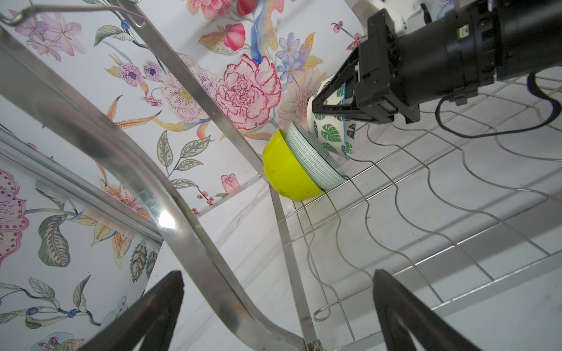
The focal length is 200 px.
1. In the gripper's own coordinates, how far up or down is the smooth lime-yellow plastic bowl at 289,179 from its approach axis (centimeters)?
Move the gripper 3.4 cm down.
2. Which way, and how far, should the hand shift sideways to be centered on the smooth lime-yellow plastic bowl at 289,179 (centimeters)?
1.8 cm to the right or so.
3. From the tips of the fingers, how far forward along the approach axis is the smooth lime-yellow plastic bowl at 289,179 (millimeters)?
It's 159 mm.
